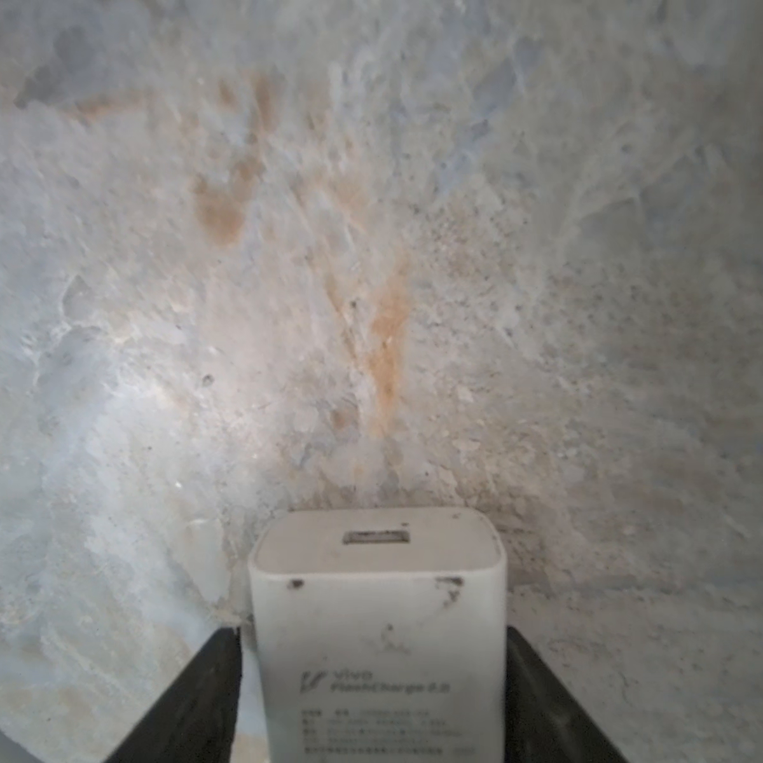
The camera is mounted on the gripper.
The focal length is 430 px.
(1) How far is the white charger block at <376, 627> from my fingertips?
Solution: 0.026 metres
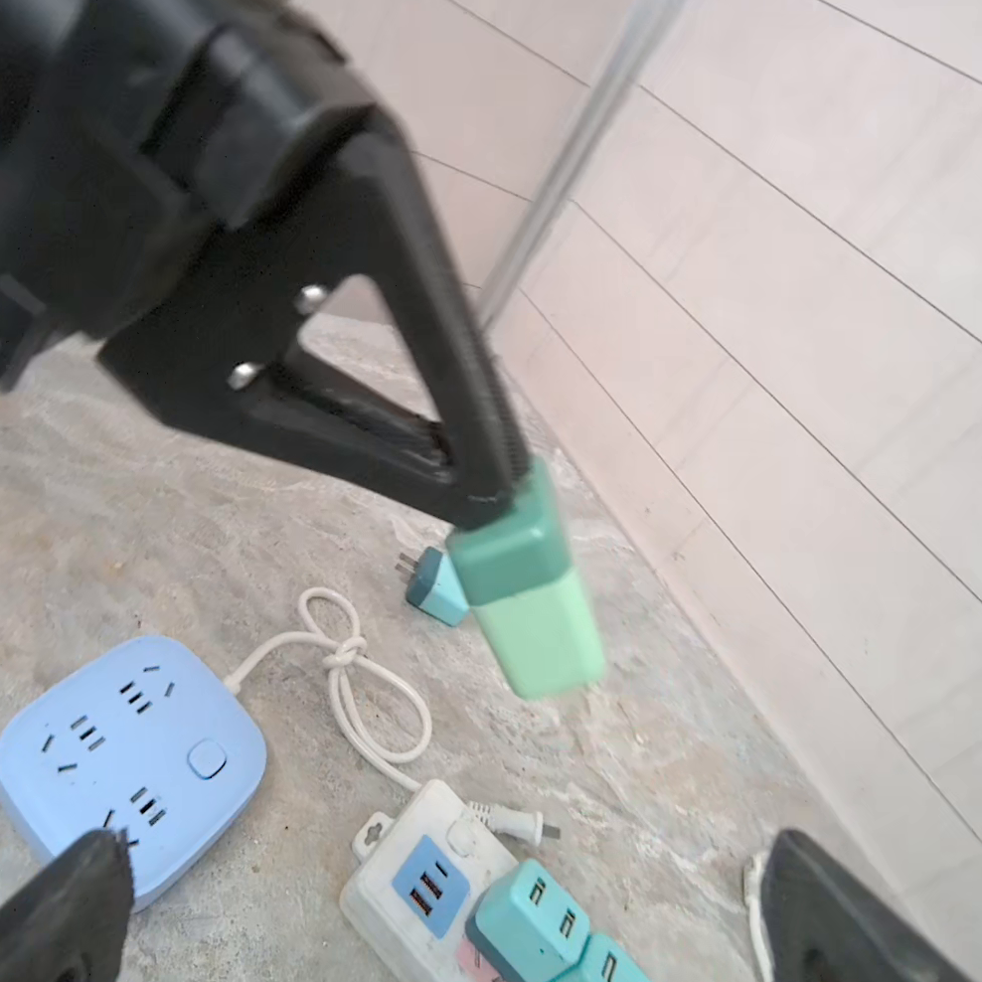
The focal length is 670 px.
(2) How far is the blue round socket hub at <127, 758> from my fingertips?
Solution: 0.262 metres
